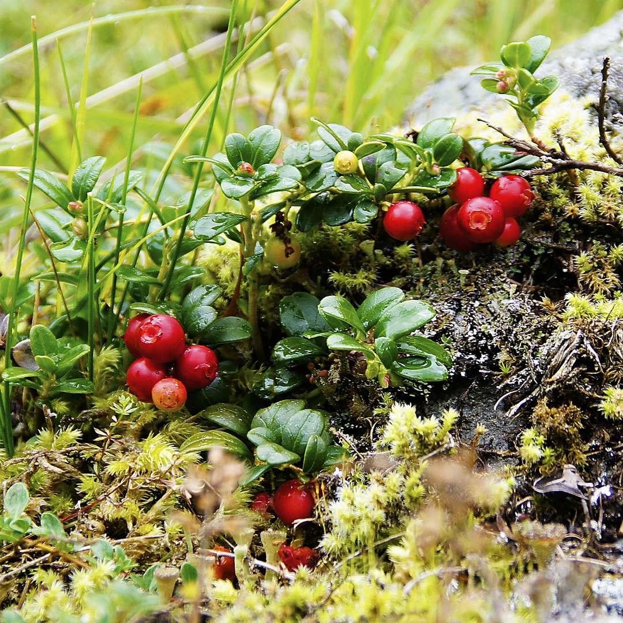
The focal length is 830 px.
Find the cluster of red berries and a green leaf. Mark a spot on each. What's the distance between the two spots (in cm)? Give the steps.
Cluster of red berries: pixel (165, 362), depth ≈ 14.5 cm
Green leaf: pixel (216, 442), depth ≈ 14.0 cm
Gap in the image plane ≈ 1.6 cm
Depth gap = 14.5 - 14.0 = 0.5 cm
Distance = √(gap in the image plane² + depth gap²) = √(1.6² + 0.5²) = 1.7 cm
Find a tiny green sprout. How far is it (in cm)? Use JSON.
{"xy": [520, 77], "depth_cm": 14.8}
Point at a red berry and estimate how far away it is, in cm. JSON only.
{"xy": [161, 338], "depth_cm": 14.1}
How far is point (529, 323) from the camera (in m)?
0.146
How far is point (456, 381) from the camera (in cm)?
14.7
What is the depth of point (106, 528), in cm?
13.8
